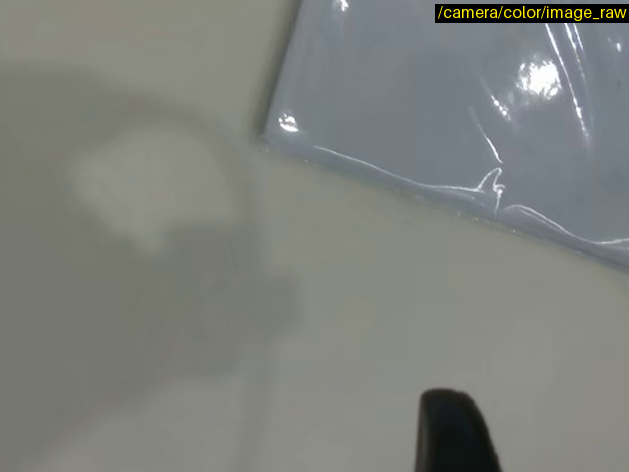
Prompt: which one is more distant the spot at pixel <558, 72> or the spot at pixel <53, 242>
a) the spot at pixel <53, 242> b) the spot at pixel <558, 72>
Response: b

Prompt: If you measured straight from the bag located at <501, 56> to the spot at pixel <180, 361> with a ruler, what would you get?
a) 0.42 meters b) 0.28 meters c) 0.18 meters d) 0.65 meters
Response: c

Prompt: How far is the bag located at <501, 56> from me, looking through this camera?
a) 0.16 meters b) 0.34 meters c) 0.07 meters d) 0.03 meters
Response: b

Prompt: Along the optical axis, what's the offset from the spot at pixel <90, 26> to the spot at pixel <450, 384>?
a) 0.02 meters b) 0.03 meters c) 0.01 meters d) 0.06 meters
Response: d

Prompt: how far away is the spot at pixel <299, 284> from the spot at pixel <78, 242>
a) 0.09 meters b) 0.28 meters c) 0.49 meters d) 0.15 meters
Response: a

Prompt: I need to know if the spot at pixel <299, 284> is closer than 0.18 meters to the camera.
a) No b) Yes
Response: a

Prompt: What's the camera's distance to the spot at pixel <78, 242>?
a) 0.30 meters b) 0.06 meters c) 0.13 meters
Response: a

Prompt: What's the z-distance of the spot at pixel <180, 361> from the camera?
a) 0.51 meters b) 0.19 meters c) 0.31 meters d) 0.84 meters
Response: c

